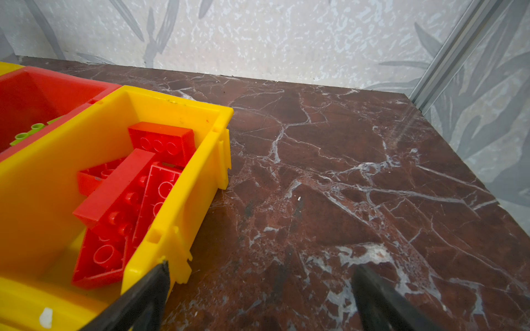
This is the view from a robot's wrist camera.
Operator: How far does the arm still need to advance before the fingertips are even with the red plastic bin at (41, 94) in inches?
Robot: 7 inches.
Operator: Which way should I jog the tool to line it up with the red plastic bin at (41, 94), left or right?
Robot: Left.
Operator: wrist camera: gripper needs up or down to point at the red plastic bin at (41, 94)?
Robot: Up.
